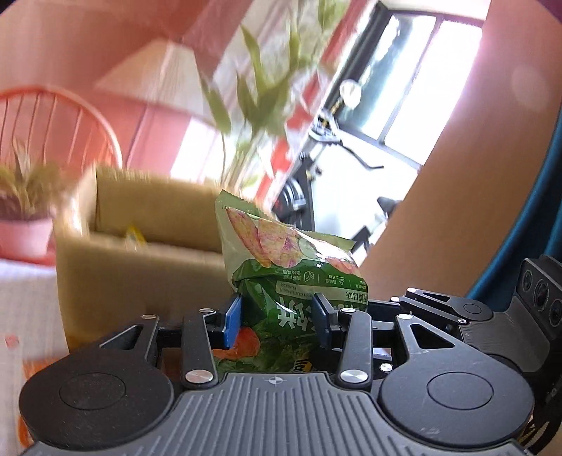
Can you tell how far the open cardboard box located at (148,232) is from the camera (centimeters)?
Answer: From where the picture was taken, the open cardboard box located at (148,232) is about 39.6 cm away.
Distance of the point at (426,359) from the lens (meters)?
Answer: From where the picture was taken, the point at (426,359) is about 0.061 m away.
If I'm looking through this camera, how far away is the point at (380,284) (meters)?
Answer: The point at (380,284) sits 0.683 m from the camera.
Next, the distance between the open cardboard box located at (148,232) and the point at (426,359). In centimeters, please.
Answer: As the crow flies, the open cardboard box located at (148,232) to the point at (426,359) is 42.4 cm.
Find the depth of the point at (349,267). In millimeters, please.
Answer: The point at (349,267) appears at a camera distance of 162 mm.
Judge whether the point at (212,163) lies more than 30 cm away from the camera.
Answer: Yes.
